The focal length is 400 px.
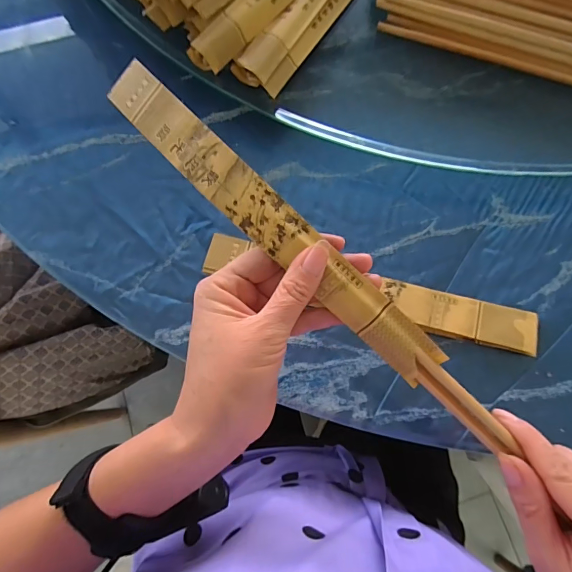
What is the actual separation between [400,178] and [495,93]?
0.131m

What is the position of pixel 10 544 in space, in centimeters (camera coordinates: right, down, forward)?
(-16.3, 15.3, 23.5)

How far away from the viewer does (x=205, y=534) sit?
31.2cm

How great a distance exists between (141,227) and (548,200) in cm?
35.6

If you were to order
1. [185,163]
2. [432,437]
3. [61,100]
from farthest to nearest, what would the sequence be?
1. [61,100]
2. [432,437]
3. [185,163]

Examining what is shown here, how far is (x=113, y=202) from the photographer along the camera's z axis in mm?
338

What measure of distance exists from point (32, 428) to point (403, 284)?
0.588m

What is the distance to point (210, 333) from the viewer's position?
21.4 centimetres

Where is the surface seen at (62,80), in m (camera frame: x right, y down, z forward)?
(-0.209, -0.191, 0.371)

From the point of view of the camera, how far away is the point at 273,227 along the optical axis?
22.6 cm

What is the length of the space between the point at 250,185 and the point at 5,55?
312 millimetres

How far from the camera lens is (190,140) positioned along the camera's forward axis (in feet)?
0.776

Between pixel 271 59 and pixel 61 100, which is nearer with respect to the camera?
pixel 271 59

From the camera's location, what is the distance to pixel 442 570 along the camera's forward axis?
24.3 cm

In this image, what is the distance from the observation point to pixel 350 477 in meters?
0.395

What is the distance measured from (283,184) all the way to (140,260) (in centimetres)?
13.8

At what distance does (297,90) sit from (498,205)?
0.204 metres

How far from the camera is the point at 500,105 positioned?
374mm

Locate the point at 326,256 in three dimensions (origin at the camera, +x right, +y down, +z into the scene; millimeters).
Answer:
(23, -16, 220)

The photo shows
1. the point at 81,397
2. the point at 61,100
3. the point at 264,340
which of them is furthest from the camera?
the point at 81,397

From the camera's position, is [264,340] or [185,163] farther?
[185,163]

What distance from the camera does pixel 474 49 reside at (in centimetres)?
36.1

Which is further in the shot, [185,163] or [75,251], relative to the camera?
[75,251]
